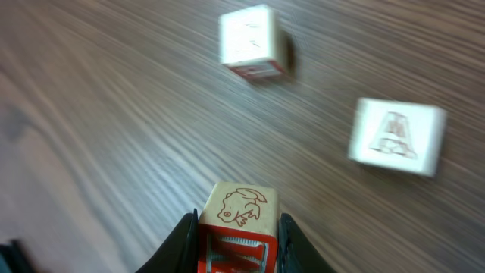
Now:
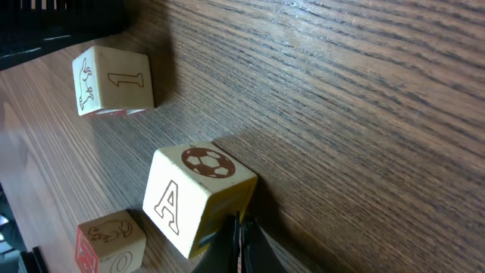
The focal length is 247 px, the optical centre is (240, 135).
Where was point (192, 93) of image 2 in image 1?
[332, 60]
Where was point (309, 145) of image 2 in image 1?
[448, 96]
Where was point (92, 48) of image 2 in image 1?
[266, 7]
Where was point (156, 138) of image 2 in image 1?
[278, 98]
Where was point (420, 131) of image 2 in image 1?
out of view
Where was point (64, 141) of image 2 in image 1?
[116, 108]
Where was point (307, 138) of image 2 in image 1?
[447, 92]
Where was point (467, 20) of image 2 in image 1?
out of view
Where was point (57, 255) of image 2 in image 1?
[59, 242]
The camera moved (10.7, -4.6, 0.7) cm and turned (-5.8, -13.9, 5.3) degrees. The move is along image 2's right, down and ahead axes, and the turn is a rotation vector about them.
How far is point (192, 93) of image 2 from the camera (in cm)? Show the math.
In image 1: (332, 60)
Lens distortion: small
Without the rotation = (332, 60) rotated by (5.8, 13.9, -5.3) degrees = (404, 6)
Parallax in x = 404 - 192 = 212 px
Pixels from centre = 404 - 240 = 164 px
Depth = (focal length × move right - pixels from centre × move ahead) / parallax = (247 × 10.7 - 164 × 0.7) / 212 = (2642.9 - 114.8) / 212 = 2528.1 / 212 = 11.9 cm
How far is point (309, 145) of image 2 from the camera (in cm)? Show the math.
In image 1: (448, 96)
Lens distortion: small
Without the rotation = (448, 96) rotated by (5.8, 13.9, -5.3) degrees = (582, 24)
Parallax in x = 582 - 309 = 273 px
Pixels from centre = 582 - 240 = 342 px
Depth = (focal length × move right - pixels from centre × move ahead) / parallax = (247 × 10.7 - 342 × 0.7) / 273 = (2642.9 - 239.4) / 273 = 2403.5 / 273 = 8.8 cm
